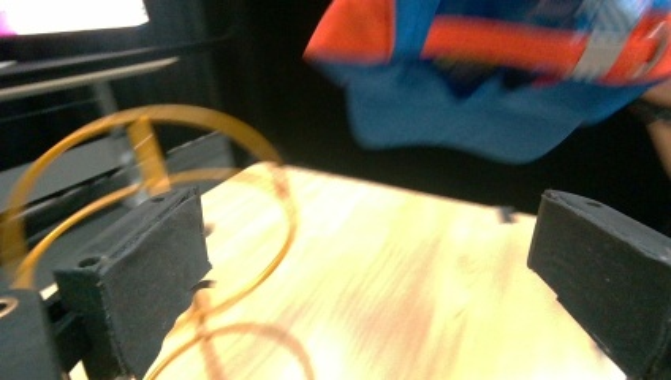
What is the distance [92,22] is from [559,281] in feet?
5.73

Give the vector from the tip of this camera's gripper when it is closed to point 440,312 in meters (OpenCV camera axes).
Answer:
(0.106, 0.127, 0.263)

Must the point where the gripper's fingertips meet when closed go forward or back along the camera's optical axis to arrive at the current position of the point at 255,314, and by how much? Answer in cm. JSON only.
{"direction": "forward", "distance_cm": 27.3}

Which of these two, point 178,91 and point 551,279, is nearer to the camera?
point 551,279

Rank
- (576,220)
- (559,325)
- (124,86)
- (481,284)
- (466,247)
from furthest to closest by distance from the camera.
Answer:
(124,86) > (466,247) > (481,284) > (559,325) > (576,220)

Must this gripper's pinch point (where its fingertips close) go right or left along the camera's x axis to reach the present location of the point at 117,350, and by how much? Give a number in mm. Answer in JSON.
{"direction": "left", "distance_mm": 49}

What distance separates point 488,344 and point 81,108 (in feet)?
6.82

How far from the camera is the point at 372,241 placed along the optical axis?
49.4 cm

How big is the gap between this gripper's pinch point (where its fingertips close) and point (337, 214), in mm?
451

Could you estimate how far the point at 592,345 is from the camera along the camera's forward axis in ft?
1.08

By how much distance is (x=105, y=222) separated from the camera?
66.64 inches

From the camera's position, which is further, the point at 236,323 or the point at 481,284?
the point at 481,284

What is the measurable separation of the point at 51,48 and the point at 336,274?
1.81m

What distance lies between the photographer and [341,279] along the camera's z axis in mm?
431

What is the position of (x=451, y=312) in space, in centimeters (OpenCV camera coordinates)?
(12.8, 13.4, 37.6)

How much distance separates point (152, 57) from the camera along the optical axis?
1.19m

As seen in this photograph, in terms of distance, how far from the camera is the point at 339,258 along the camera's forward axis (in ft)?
1.53

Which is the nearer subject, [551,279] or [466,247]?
[551,279]

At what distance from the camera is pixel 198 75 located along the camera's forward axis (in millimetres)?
2422

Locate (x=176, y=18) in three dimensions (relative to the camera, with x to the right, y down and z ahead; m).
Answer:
(-0.846, -0.915, 1.812)

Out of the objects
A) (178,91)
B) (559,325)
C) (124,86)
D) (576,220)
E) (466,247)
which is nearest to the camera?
(576,220)

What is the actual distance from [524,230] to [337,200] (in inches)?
11.51

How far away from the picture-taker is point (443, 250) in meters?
0.47

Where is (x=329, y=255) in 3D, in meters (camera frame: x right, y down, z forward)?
(-0.008, 0.089, 0.471)

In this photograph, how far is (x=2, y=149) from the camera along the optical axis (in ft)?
4.89

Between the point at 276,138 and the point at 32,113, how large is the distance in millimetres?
1090

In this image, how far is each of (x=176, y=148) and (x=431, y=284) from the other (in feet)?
7.93
